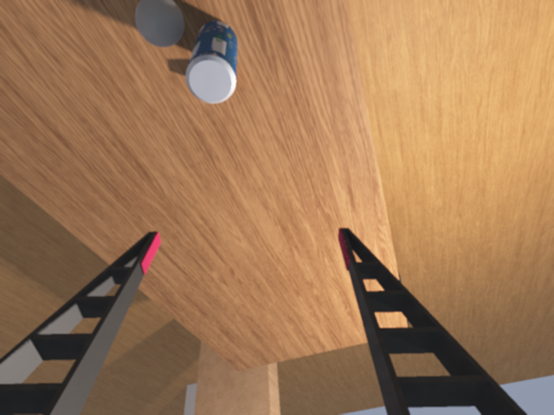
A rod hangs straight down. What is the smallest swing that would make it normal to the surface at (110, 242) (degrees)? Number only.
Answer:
0
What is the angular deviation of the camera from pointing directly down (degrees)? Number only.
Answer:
43
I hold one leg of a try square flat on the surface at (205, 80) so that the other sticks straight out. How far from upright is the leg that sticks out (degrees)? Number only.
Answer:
0
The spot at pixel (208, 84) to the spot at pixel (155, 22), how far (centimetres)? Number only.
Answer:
11
